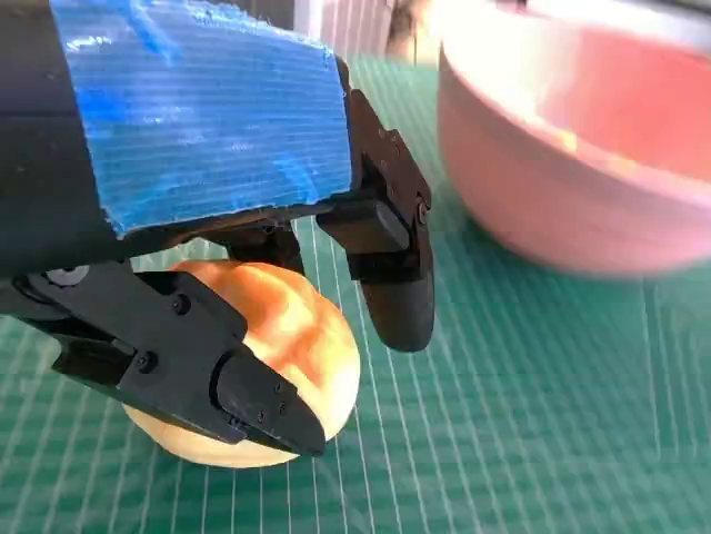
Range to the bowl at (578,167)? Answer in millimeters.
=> 164 mm
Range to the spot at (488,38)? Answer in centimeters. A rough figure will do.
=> 26 cm
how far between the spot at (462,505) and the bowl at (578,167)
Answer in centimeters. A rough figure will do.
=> 13 cm
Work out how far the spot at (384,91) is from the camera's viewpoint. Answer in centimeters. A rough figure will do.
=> 39 cm
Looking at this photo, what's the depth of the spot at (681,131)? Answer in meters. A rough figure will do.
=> 0.28 m
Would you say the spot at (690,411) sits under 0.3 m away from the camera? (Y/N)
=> Y
